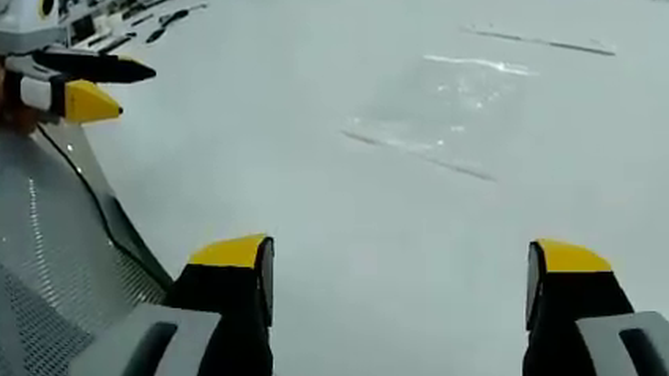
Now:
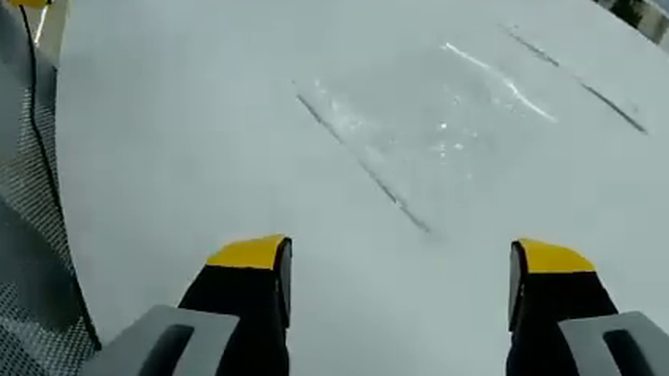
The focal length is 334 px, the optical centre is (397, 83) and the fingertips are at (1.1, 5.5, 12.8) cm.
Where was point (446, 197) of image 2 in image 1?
[483, 153]
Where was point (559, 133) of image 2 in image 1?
[547, 84]
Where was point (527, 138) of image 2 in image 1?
[523, 96]
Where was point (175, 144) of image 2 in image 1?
[263, 199]
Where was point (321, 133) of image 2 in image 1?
[373, 147]
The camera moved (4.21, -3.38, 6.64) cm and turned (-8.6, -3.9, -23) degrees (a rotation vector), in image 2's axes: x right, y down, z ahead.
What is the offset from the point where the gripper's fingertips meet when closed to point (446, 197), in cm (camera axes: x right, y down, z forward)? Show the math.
In image 1: (483, 153)
Lens distortion: small
Without the rotation = (483, 153) rotated by (8.6, 3.9, 23) degrees = (480, 136)
Parallax in y = 136 − 197 = -61 px
Pixels from centre = 136 − 83 = 53 px
Depth = (focal length × move down − pixels from centre × move ahead) / parallax = (334 × (-3.38) − 53 × 6.64) / (-61) = (-1128.92 − 351.92) / (-61) = -1480.84 / (-61) = 24.3 cm
Right of the camera ≈ 3.7 cm
Down from the camera ≈ 8.7 cm
From the fingertips = (right, down, depth) − fingertips = (3.7, 8.7, 24.3) − (1.1, 5.5, 12.8) = (2.6, 3.2, 11.5) cm
Between the fingers? no
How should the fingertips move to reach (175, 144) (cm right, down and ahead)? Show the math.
In image 1: (263, 199)
Lens distortion: too large to triangulate
Depth ≈ 20.5 cm
Right of the camera ≈ -16.5 cm
Down from the camera ≈ 4.5 cm
From the fingertips = (right, down, depth) − fingertips = (-16.5, 4.5, 20.5) − (1.1, 5.5, 12.8) = (-17.6, -1.0, 7.7) cm
Between the fingers? no
